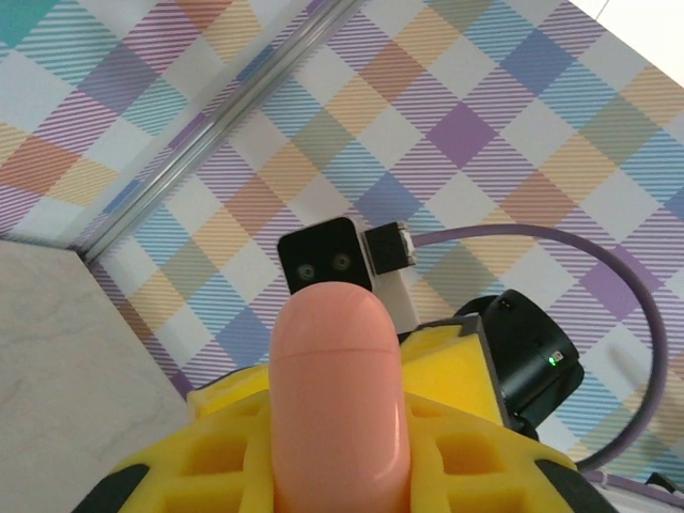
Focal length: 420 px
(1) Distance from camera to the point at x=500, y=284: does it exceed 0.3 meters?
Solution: Yes
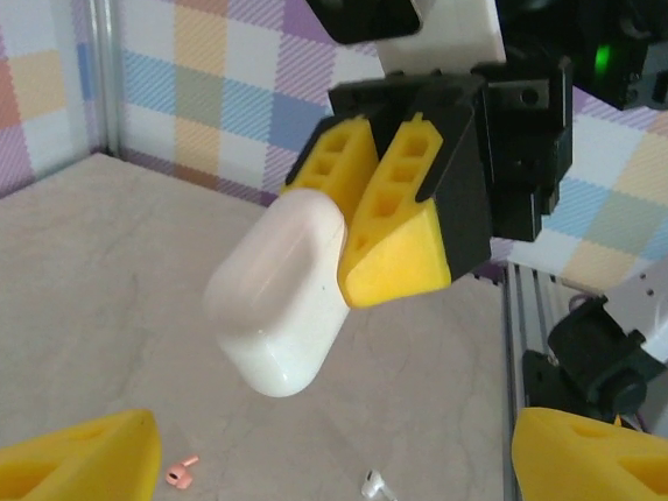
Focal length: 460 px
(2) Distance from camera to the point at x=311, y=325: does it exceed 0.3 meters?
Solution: No
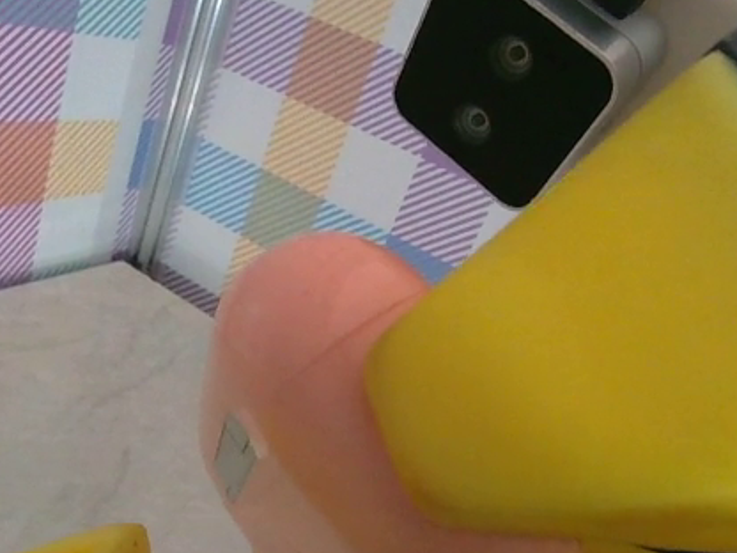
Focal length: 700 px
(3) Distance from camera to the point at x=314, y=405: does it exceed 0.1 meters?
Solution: No
